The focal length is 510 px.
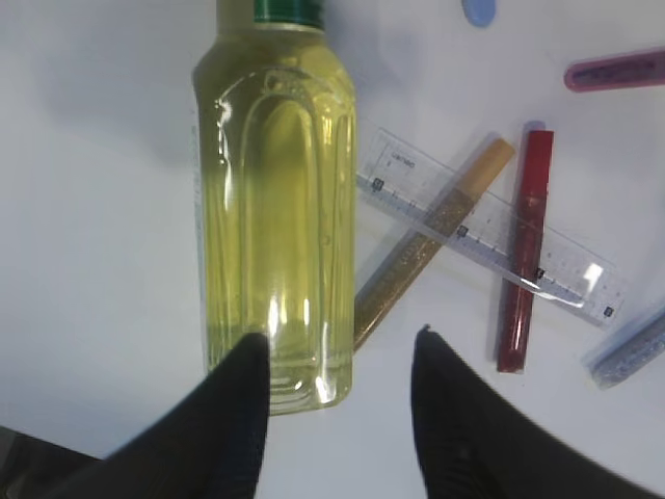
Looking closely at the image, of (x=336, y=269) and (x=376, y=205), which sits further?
(x=376, y=205)

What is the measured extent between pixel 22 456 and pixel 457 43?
28.4 centimetres

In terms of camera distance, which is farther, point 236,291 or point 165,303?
point 165,303

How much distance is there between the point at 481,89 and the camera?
0.254m

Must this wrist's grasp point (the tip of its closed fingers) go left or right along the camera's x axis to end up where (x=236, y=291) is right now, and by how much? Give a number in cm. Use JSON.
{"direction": "left", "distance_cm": 3.7}

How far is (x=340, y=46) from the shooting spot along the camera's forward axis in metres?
0.236

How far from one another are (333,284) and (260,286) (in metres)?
0.029

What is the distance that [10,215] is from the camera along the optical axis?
0.219 metres

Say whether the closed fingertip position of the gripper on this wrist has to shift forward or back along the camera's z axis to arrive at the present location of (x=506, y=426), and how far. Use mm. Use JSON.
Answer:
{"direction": "back", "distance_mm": 41}

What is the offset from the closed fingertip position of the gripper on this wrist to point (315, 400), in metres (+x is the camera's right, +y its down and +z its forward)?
(-0.009, 0.034, 0.079)

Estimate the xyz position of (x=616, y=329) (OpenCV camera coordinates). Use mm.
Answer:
(164, 56, 299)

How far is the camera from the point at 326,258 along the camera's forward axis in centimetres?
19.3

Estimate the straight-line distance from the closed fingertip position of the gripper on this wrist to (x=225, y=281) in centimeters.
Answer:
7.7

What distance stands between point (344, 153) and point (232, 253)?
5.5 centimetres

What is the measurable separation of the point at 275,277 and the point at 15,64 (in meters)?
0.140

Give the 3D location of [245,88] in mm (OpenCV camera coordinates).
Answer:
(-29, -49, 174)

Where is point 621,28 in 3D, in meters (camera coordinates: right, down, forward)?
(0.147, -0.104, 0.263)

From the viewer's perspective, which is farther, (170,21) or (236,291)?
(170,21)

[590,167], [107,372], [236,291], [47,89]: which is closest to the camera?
[236,291]

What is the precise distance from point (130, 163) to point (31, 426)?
0.427 ft

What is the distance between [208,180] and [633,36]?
23.0 cm

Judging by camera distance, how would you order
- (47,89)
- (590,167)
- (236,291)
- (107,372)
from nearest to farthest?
(236,291) → (47,89) → (107,372) → (590,167)

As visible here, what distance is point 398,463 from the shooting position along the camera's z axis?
0.285 metres

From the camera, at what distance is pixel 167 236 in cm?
23.5

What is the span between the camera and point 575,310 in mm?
290

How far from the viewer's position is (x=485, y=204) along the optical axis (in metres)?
0.264

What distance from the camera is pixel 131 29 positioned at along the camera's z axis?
21.6cm
